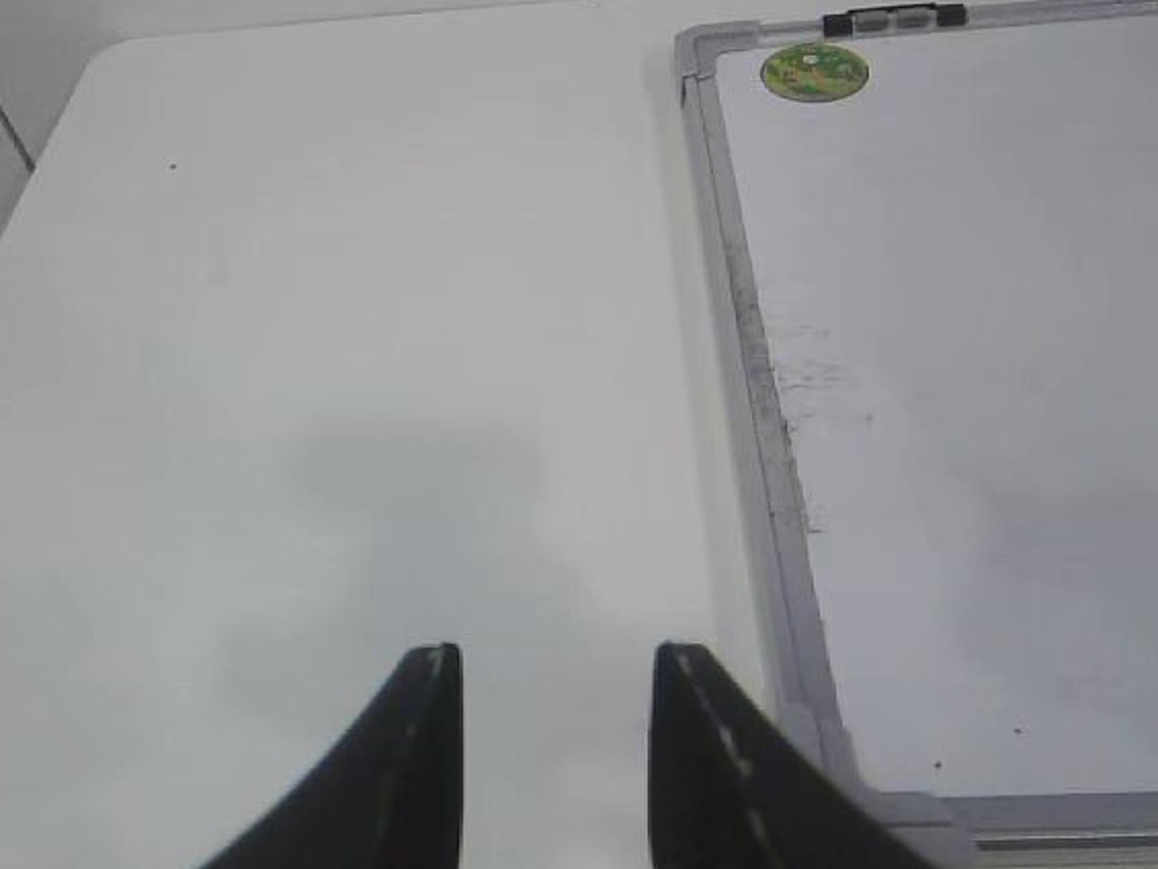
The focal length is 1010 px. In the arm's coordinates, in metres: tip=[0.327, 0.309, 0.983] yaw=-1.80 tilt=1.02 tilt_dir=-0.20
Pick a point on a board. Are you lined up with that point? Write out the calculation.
Board: pixel (988, 384)
Spot straight below the gripper: below the image
Gap right in the image ~ 0.166 m
Gap up in the image ~ 0.222 m
Image right, in the arm's axes = (cos(yaw), sin(yaw)) = (cos(-1.80), sin(-1.80)) = (-0.227, -0.974)
Image up, in the arm's axes = (-sin(yaw), cos(yaw)) = (0.974, -0.227)
Move = gap right * image right + gap up * image up = 0.166 * (-0.227, -0.974) + 0.222 * (0.974, -0.227) = (0.179, -0.212) m
New position = tip + move = (0.327, 0.309) + (0.179, -0.212) = (0.506, 0.097) m
Length of the move = sqrt(0.179**2 + (-0.212)**2) = 0.277 m
Lined up (within 0.02 m)? 0.277 >= 0.02, so no
